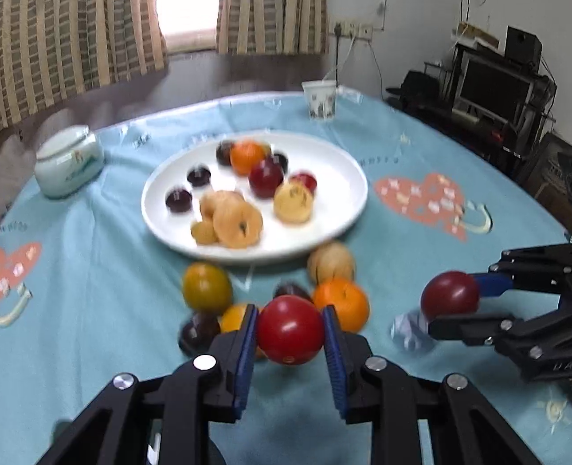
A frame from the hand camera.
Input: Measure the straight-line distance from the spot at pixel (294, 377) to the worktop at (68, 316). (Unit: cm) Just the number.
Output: 20.9
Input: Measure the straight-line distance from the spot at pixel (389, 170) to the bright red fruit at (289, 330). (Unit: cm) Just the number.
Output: 34.0
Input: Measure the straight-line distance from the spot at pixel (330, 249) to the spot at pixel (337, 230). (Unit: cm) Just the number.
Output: 1.9
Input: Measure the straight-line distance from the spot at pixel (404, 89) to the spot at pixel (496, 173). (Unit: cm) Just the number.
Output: 95.9
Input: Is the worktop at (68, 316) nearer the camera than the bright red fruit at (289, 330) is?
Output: Nope
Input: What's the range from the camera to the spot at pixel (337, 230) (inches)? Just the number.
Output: 9.0
